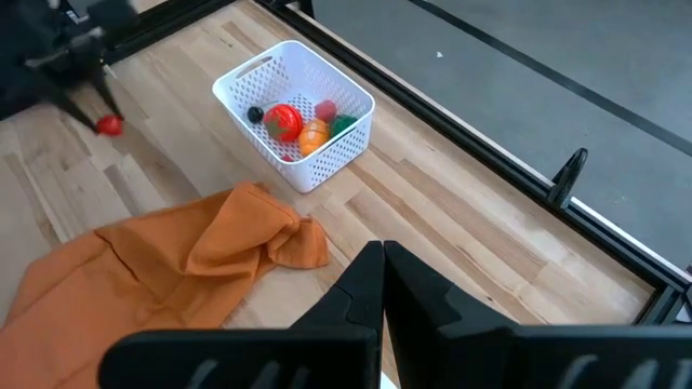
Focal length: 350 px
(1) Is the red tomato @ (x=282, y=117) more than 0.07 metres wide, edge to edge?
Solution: No.
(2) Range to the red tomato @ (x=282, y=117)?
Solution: The depth is 19.1 inches.
